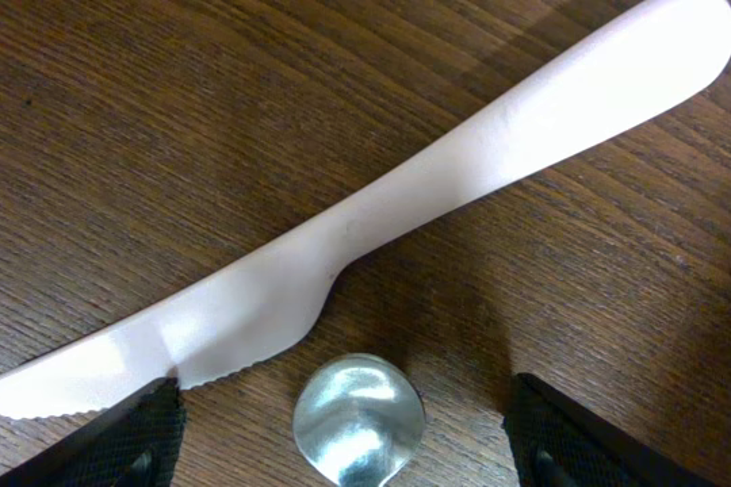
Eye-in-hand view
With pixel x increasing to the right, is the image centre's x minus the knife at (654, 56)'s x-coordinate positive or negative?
Negative

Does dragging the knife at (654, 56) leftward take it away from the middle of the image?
No

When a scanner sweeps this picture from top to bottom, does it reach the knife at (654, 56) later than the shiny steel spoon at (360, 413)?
No

